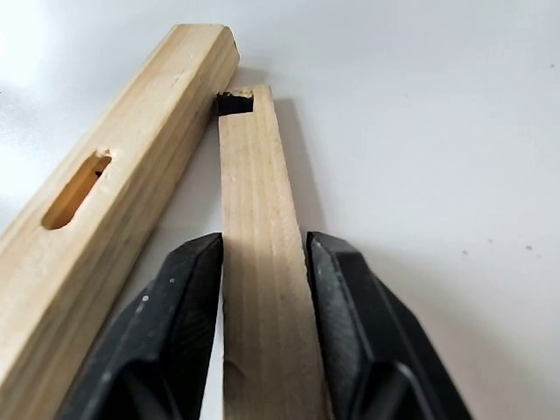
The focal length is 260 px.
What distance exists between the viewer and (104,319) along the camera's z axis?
0.093 m

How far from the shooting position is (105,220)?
0.091 meters

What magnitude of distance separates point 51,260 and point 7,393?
3.6cm

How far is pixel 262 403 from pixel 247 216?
0.195 feet

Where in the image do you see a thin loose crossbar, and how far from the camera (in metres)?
(258, 219), 0.100 metres

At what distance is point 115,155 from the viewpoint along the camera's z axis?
0.105 metres

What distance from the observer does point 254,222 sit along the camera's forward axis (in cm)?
9.9

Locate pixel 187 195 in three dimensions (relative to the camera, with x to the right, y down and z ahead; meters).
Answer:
(-0.041, -0.014, 0.124)

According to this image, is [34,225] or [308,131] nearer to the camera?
[34,225]

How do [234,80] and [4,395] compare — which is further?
[234,80]

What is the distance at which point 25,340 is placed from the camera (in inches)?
2.76

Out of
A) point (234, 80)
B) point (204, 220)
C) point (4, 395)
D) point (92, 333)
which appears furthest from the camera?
point (234, 80)

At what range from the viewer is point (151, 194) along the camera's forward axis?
11.0cm

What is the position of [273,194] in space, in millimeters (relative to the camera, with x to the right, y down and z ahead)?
(-1, -12, 105)

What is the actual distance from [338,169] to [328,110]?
0.130 ft

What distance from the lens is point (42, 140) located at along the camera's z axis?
0.487 feet

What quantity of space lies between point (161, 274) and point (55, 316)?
3.9 cm

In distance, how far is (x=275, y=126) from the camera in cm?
12.5
